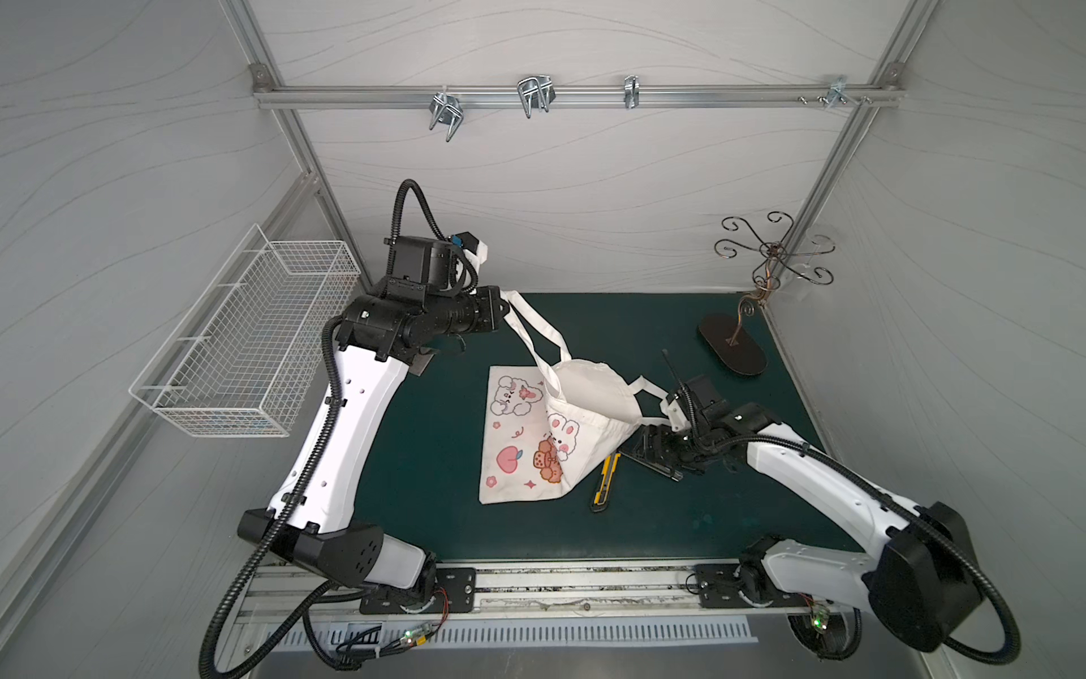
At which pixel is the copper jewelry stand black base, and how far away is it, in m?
(719, 332), 1.114 m
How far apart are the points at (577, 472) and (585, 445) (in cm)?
5.9
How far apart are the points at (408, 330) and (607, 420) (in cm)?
48.6
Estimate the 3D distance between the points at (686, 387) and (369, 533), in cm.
48.5
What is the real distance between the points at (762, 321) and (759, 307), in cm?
6.0
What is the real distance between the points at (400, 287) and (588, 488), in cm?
57.7
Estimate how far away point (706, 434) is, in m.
0.625
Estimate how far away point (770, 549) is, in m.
0.659
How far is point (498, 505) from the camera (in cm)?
84.0
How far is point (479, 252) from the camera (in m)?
0.619
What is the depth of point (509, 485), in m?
0.869
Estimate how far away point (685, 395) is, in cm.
66.6
